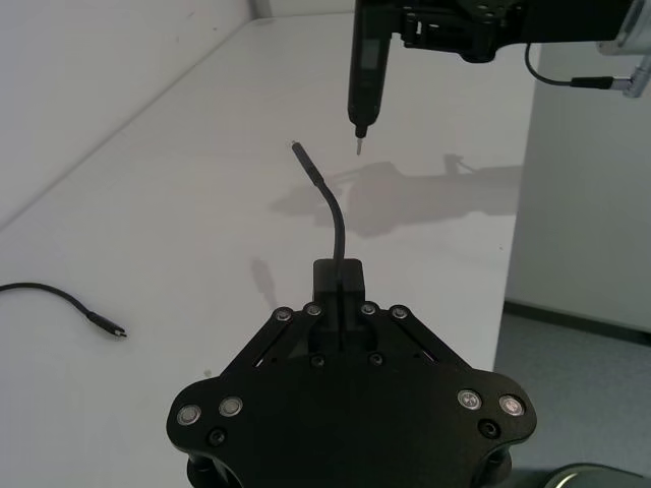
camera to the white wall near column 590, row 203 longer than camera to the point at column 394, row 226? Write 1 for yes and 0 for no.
1

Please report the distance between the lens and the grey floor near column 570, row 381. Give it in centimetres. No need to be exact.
103 centimetres.

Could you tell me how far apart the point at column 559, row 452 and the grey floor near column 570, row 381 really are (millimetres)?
200 millimetres.

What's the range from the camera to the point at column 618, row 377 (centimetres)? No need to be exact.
103 centimetres.

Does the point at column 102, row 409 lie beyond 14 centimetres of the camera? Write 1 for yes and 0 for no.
1

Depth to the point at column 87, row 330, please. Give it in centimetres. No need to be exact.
34 centimetres.

